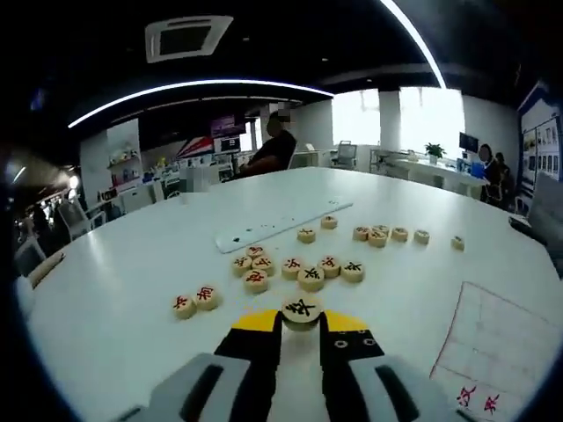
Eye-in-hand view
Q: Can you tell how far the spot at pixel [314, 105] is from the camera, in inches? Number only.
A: 204.6
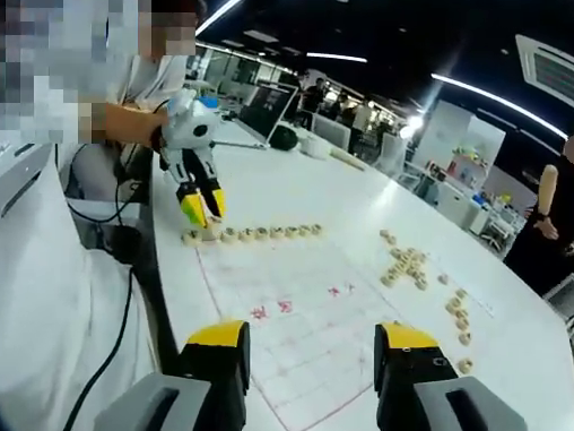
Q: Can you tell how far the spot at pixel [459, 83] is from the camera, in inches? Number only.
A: 113.9
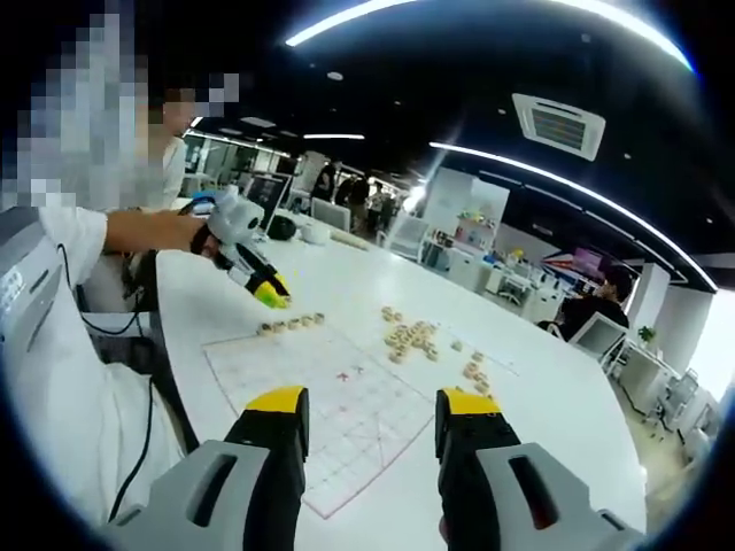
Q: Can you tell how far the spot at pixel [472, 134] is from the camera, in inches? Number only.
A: 118.3
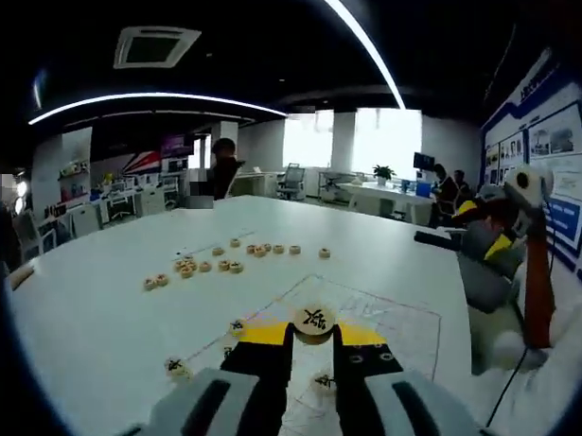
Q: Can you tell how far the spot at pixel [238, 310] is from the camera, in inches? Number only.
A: 10.3
